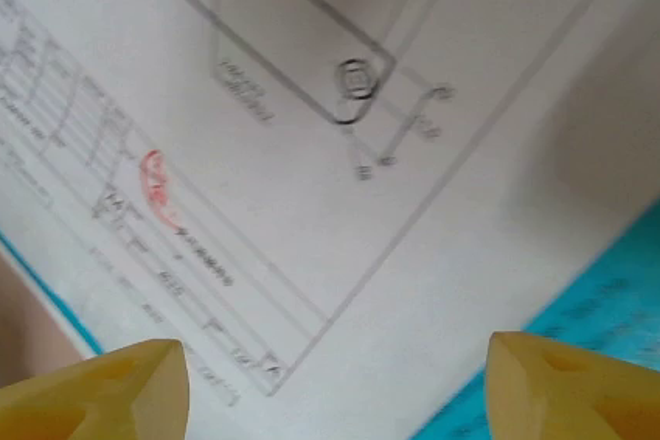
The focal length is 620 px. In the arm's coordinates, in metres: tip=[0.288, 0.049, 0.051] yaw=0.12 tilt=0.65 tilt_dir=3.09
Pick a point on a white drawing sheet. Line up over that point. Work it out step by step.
White drawing sheet: pixel (250, 34)
Where the gripper would land: (453, 256)
Offset right in the picture ≈ -0.049 m
Offset up in the picture ≈ 0.040 m
Picture right, in the arm's axes = (cos(yaw), sin(yaw)) = (cos(0.12), sin(0.12)) = (0.993, 0.120)
Picture up, in the arm's axes = (-sin(yaw), cos(yaw)) = (-0.120, 0.993)
Move = offset right × picture right + offset up × picture up = -0.049 × (0.993, 0.120) + 0.040 × (-0.120, 0.993) = (-0.053, 0.034) m
Goal = tip + move = (0.288, 0.049) + (-0.053, 0.034) = (0.235, 0.083) m
Distance to move = √((-0.053)² + 0.034²) = 0.063 m
Already lined up (within 0.02 m)? 0.063 ≥ 0.02, so no
